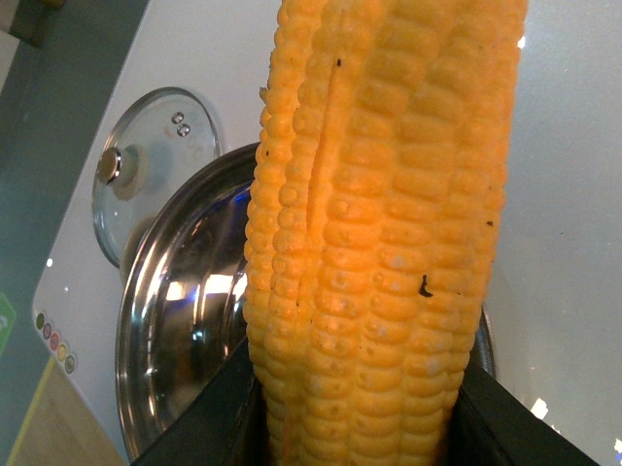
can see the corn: yes
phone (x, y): no phone visible
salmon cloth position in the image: no salmon cloth in this image
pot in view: yes
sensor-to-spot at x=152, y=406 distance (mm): 247
